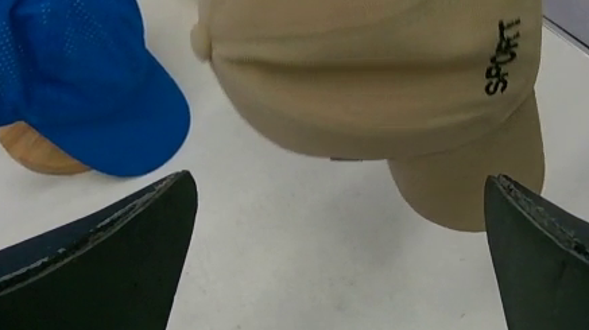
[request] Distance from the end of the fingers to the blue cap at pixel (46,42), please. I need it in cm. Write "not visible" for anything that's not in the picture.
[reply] 38.6 cm.
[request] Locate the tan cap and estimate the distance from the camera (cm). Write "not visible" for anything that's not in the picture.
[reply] (378,8), 18.5 cm
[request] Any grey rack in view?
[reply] No.
